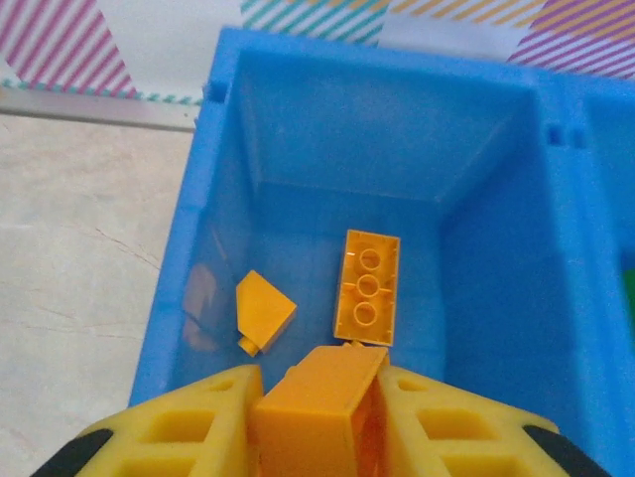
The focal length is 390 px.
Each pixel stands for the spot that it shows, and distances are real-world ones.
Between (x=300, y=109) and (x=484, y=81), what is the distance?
8.5 centimetres

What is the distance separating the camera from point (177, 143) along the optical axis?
0.277m

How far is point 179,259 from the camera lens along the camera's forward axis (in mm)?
134

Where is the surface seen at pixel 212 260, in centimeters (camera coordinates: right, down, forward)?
(-4.2, 0.9, 16.3)

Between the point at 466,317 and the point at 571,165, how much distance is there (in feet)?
0.300

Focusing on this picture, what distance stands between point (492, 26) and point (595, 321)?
18.9 cm

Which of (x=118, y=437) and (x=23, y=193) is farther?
(x=23, y=193)

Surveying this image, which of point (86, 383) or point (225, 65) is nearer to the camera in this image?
point (225, 65)

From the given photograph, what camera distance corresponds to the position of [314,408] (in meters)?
0.067

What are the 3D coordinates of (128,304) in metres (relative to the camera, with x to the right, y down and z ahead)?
(-0.111, 0.039, 0.233)

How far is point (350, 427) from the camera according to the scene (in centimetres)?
6.4

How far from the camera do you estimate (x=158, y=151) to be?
273 millimetres

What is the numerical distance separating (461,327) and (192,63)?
24.7 centimetres

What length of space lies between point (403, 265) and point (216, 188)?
13.8 cm

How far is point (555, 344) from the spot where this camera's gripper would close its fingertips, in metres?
0.098

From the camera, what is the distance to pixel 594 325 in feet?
0.436

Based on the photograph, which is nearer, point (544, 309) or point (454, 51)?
point (544, 309)

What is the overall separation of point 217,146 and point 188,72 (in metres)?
0.160

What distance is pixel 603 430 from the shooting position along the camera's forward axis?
0.120m

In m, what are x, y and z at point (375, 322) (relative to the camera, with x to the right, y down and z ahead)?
(0.036, 0.046, 0.219)

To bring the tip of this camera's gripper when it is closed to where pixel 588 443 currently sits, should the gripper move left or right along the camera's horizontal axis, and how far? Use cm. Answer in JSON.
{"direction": "right", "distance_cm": 8.5}

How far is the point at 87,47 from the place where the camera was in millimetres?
266

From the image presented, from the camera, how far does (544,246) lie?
152 mm

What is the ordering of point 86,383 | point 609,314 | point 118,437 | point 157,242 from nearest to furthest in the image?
1. point 118,437
2. point 609,314
3. point 86,383
4. point 157,242

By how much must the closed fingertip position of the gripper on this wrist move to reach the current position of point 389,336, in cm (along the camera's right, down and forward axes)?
(4.2, 1.8, 12.0)

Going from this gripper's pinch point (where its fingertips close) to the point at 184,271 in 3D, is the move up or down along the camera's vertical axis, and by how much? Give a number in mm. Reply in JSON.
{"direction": "up", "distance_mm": 24}

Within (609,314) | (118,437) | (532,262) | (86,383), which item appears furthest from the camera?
(86,383)
